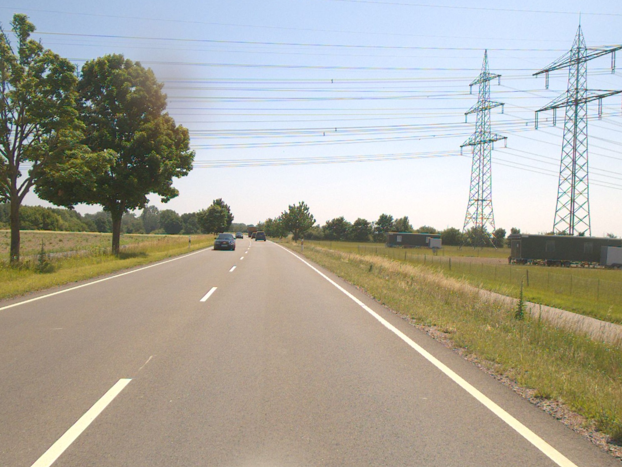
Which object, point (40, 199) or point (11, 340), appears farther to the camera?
point (40, 199)

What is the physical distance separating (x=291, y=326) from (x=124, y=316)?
10.2 ft

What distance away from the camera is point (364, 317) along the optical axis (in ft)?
41.2

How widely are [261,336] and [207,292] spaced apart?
23.7 feet

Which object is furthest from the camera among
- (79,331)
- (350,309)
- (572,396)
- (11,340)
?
(350,309)

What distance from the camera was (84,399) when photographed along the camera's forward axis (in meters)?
6.15

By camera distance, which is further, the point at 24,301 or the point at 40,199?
the point at 40,199

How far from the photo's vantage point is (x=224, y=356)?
27.4 feet

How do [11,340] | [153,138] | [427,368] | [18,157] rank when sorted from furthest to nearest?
1. [153,138]
2. [18,157]
3. [11,340]
4. [427,368]

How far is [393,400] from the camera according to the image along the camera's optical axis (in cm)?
626

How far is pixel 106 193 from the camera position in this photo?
38.3m

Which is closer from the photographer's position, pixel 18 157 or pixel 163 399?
pixel 163 399

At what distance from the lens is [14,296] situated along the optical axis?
15.1 m

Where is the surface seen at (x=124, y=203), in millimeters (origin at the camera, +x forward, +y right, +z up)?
(39359, -10883, 1656)

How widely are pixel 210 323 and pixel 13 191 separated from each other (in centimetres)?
1528

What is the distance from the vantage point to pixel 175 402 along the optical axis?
618cm

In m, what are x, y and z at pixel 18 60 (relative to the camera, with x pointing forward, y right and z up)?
(21.47, -9.39, 5.27)

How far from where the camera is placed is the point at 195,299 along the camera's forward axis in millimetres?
15169

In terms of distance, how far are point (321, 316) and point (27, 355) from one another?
5715 mm

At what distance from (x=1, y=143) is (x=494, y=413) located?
20.5 meters

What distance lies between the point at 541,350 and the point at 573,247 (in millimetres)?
74661

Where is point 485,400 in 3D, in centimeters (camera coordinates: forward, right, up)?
(637, 163, -148)

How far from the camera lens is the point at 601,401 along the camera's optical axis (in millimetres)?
6405
